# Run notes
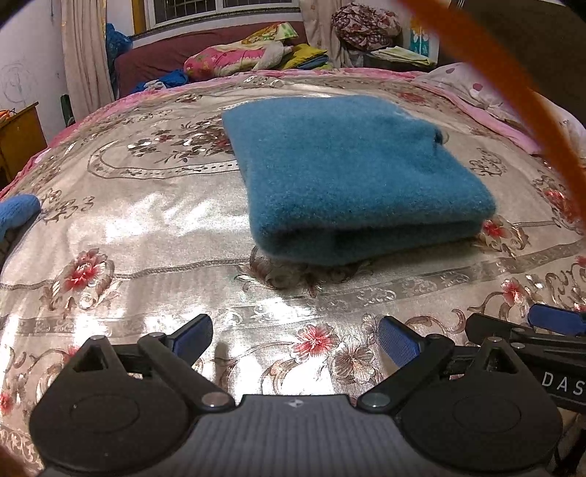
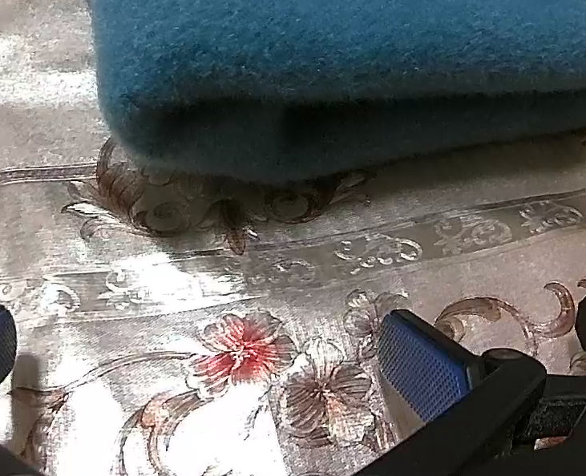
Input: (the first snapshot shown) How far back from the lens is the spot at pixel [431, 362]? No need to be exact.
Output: 7 centimeters
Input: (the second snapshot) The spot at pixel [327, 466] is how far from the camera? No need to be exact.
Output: 15 centimeters
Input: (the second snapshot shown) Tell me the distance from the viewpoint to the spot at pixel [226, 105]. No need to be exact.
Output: 17 centimeters
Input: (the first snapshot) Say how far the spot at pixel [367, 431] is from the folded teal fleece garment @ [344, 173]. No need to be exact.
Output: 17 centimeters
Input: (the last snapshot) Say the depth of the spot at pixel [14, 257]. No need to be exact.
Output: 17 centimeters
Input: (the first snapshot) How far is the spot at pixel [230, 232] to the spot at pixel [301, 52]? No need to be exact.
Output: 187 centimeters
